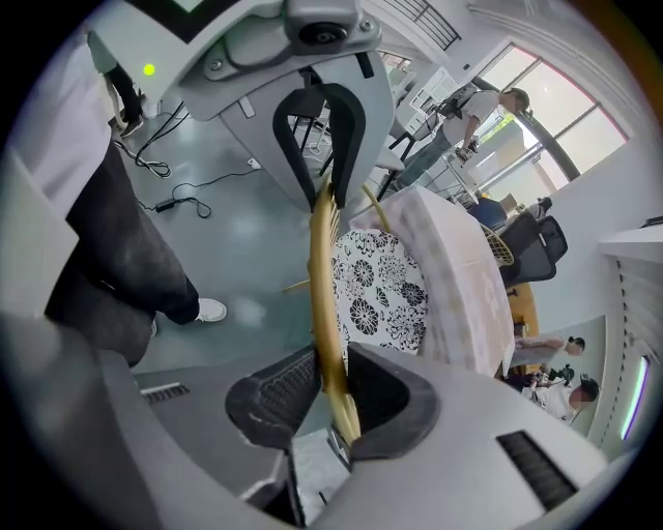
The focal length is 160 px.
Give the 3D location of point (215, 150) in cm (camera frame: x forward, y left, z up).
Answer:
(96.2, 101.7, 98.8)

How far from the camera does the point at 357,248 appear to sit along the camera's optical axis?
1.452 feet

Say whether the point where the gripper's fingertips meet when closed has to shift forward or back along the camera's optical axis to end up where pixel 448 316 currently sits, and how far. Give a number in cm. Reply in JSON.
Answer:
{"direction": "forward", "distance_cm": 22.5}

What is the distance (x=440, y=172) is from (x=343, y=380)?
11.988 ft

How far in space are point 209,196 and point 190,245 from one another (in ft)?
1.250

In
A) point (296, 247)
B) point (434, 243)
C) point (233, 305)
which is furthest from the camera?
point (296, 247)

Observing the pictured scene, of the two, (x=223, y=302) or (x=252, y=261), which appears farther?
(x=252, y=261)

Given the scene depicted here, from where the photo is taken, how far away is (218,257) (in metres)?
0.747

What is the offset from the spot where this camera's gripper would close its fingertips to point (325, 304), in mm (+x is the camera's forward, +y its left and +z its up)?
(0, -1, 26)

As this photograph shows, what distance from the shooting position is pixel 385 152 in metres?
0.968

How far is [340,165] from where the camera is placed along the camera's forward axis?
0.329 feet

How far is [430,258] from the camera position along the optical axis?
38.3cm

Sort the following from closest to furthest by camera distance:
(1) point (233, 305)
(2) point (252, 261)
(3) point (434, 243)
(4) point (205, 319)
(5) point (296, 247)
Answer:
(3) point (434, 243) < (4) point (205, 319) < (1) point (233, 305) < (2) point (252, 261) < (5) point (296, 247)

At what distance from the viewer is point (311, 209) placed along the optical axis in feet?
0.420

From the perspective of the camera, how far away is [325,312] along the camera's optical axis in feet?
0.346

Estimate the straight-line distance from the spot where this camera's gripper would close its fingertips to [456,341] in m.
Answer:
0.386

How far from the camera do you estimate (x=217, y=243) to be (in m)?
0.767

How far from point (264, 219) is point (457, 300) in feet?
3.446

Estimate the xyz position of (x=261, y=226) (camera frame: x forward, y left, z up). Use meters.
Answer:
(0.918, 0.462, 0.250)

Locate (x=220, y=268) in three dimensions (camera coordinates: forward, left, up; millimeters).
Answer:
(733, 618, -16)

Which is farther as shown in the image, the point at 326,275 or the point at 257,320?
the point at 257,320

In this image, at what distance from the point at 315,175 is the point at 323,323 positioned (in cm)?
140.0

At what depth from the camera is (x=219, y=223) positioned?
0.808 m

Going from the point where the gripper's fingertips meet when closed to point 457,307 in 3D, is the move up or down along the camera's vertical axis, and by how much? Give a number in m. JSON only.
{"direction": "down", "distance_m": 0.049}

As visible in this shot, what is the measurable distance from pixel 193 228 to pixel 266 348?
2.671ft

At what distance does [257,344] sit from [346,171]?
0.840 m
